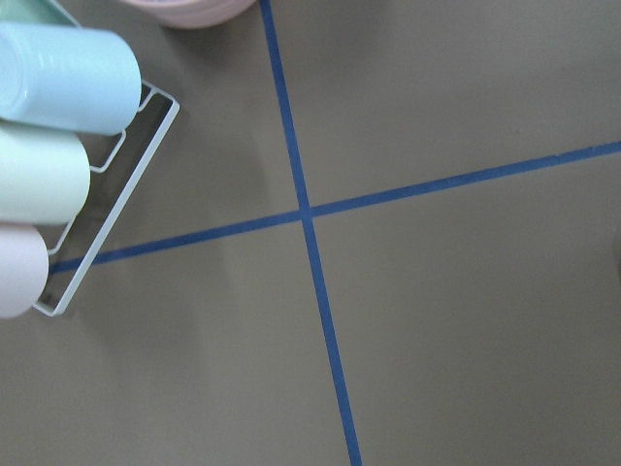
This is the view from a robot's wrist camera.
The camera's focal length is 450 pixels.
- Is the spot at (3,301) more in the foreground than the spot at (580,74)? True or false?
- True
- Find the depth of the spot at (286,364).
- 41.0 cm
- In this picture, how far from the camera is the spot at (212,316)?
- 41.7 cm
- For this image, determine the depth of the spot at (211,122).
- 43.0 cm
